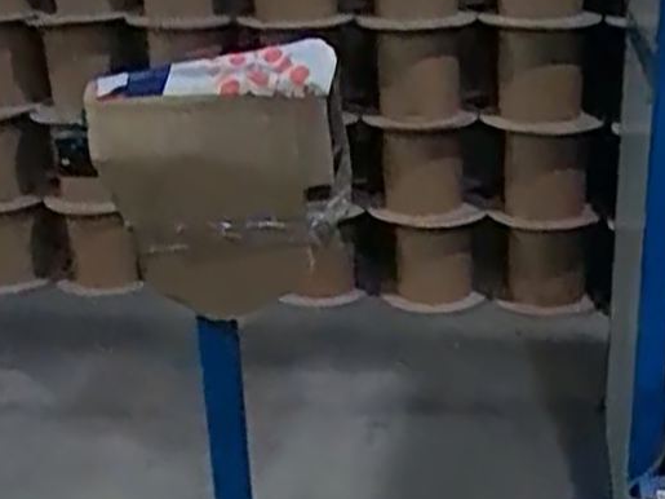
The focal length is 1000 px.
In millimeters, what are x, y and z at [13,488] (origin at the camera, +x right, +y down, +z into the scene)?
(-776, 580, 2487)

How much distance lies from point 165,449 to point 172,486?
0.153 meters

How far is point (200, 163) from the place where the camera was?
1.465 metres

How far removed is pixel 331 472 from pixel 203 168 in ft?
4.186

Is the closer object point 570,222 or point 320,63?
point 320,63

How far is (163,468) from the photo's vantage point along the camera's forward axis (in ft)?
8.060

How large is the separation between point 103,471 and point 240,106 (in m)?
1.376

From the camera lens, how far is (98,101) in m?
1.432

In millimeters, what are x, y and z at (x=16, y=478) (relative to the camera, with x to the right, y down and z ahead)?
(-781, 566, 2522)

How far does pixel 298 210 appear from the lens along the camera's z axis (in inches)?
58.20

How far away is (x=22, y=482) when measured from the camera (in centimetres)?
250.9

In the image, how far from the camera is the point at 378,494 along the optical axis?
8.070 feet

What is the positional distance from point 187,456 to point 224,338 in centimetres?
93.7

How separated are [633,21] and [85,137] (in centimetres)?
129.6

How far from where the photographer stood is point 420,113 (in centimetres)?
287.9

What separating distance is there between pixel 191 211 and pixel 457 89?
1.540 meters

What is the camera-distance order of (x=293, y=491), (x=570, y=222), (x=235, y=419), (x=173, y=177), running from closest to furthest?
(x=173, y=177) < (x=235, y=419) < (x=293, y=491) < (x=570, y=222)

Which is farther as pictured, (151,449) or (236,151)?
(151,449)

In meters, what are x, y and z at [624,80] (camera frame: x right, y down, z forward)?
(0.696, -0.402, 2.348)

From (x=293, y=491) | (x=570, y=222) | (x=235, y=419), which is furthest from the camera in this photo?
(x=570, y=222)

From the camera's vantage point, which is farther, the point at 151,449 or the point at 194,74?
the point at 151,449

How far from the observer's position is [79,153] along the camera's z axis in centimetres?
148.8

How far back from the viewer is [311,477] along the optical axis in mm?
2518
